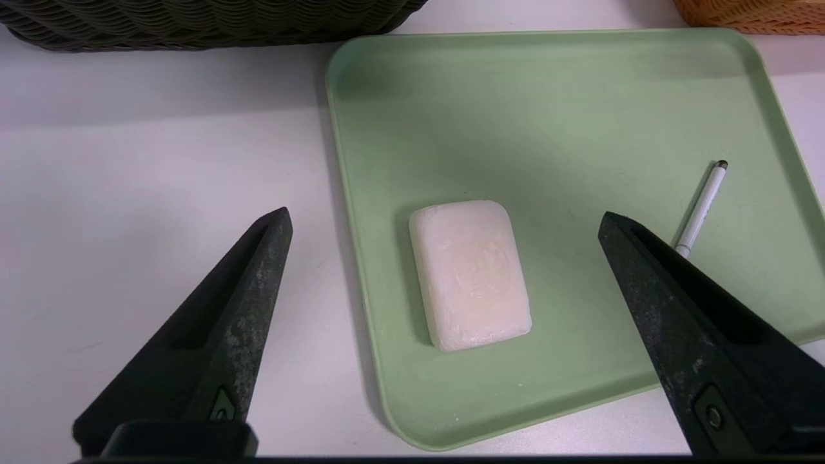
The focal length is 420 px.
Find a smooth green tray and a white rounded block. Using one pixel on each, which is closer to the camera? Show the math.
Smooth green tray: pixel (580, 104), depth: about 32.4 cm
White rounded block: pixel (470, 274), depth: about 24.3 cm
Comparison: 24.3 < 32.4
Answer: white rounded block
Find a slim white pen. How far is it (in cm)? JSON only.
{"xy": [702, 209], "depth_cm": 31.4}
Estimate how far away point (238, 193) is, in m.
0.255
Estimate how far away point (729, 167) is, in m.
0.341
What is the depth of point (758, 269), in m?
0.322
